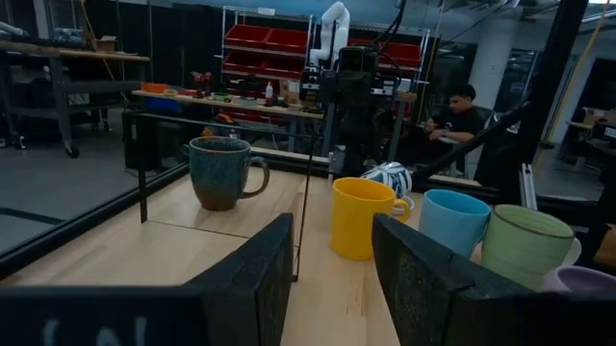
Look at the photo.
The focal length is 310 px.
**Looking at the image, how far left or right of the fingertips is the dark mottled mug?**
0.150m to the left.

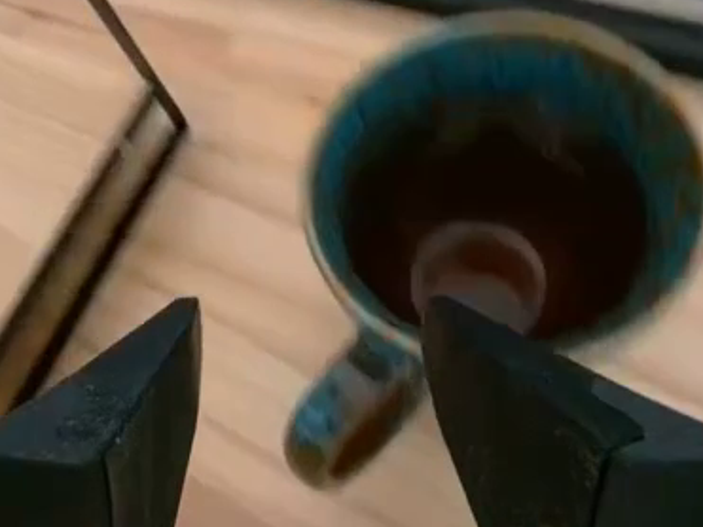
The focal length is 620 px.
**Looking at the image, how far left or right of the fingertips is the dark mottled mug?**
0.056m to the right.

